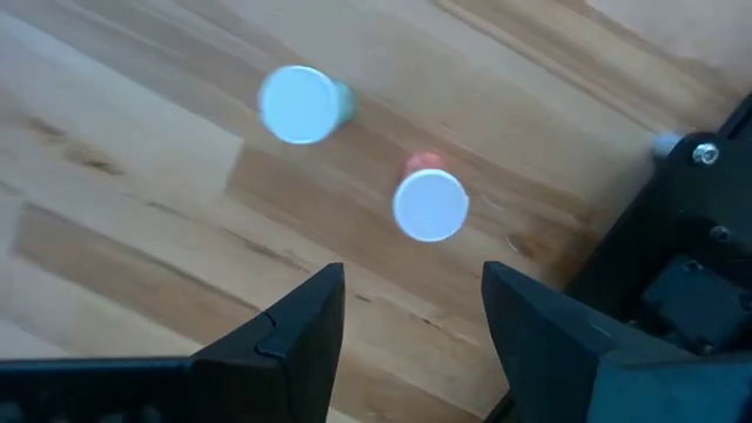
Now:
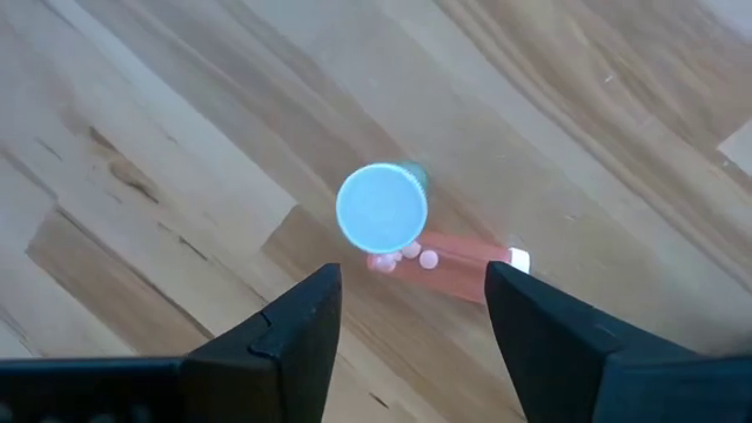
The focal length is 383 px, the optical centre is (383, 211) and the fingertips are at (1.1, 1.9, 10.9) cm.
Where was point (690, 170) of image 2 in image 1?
[568, 28]
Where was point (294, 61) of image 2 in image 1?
[208, 14]
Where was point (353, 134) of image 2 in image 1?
[275, 65]
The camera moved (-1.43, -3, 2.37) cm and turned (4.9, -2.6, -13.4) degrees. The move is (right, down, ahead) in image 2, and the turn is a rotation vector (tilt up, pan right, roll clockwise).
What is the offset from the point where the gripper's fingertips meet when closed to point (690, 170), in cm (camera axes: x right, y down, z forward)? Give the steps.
Same point in image 1: (568, 28)
Lens distortion: small
Without the rotation = (568, 28) rotated by (-4.9, 2.6, 13.4) degrees = (617, 111)
Disparity in x = 617 - 690 = -73 px
Pixels from centre = 617 - 383 = 234 px
Depth = (focal length × move right - pixels from centre × move ahead) / disparity = (383 × (-1.43) - 234 × 2.37) / (-73) = (-547.69 - 554.58) / (-73) = -1102.27 / (-73) = 15.1 cm
Right of the camera ≈ 12.3 cm
Down from the camera ≈ -1.6 cm
Offset = (right, down, depth) - fingertips = (12.3, -1.6, 15.1) - (1.1, 1.9, 10.9) = (11.2, -3.5, 4.2) cm
Would closing now pinch that exact spot? no
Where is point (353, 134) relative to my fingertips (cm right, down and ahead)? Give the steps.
Same point in image 1: (275, 65)
Lens distortion: small
Without the rotation = (275, 65) rotated by (-4.9, 2.6, 13.4) degrees = (328, 84)
Disparity in y = 84 - 134 = -50 px
Pixels from centre = 84 - 211 = -127 px
Depth = (focal length × move down - pixels from centre × move ahead) / disparity = (383 × (-3) - (-127) × 2.37) / (-50) = (-1149 - (-300.99)) / (-50) = -848.01 / (-50) = 17.0 cm
Right of the camera = (x - centre x) × depth / focal length = (353 - 383) × 17.0 / 383 = -1.3 cm
Down from the camera = (y - centre y) × depth / focal length = (134 - 211) × 17.0 / 383 = -3.4 cm
Offset = (right, down, depth) - fingertips = (-1.3, -3.4, 17.0) - (1.1, 1.9, 10.9) = (-2.4, -5.3, 6.1) cm
Would closing now pinch that exact spot? no
